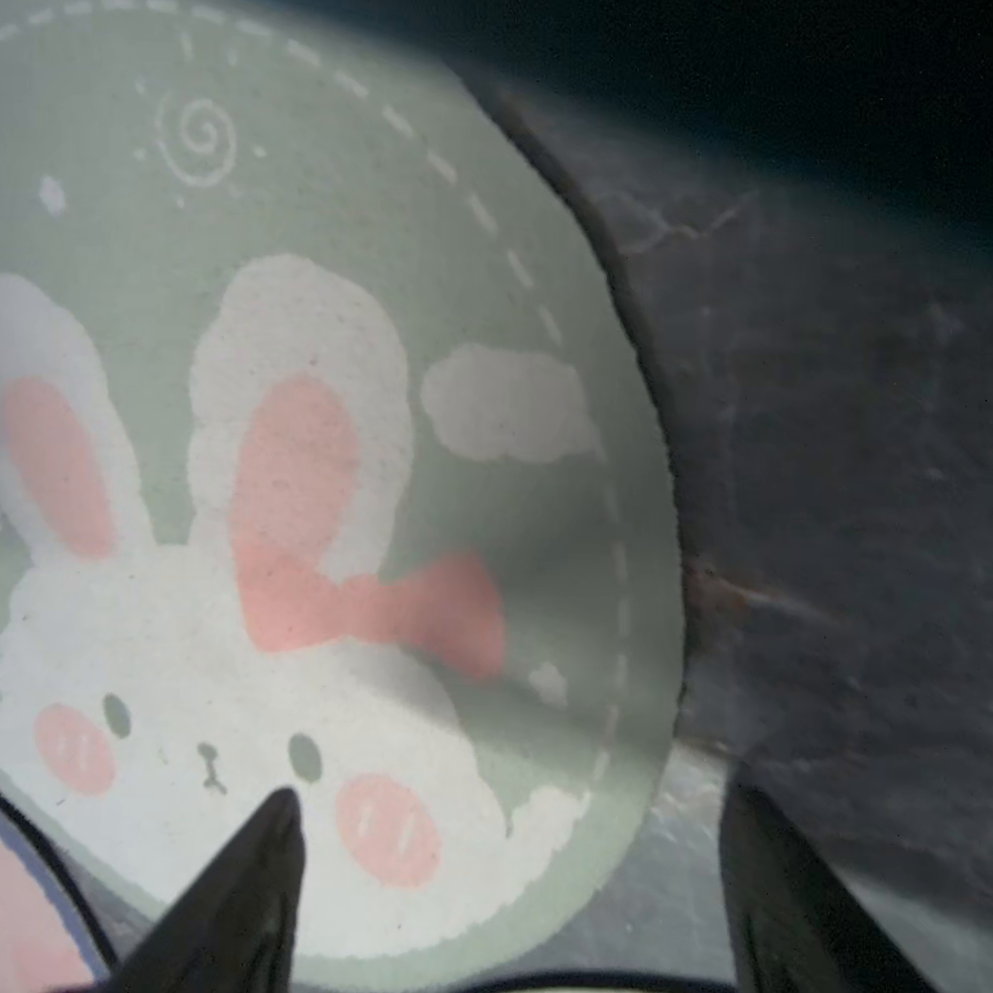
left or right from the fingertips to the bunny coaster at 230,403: Left.
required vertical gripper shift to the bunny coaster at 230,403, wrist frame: 4.8 cm up.
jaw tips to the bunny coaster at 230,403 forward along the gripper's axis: 3.5 cm.
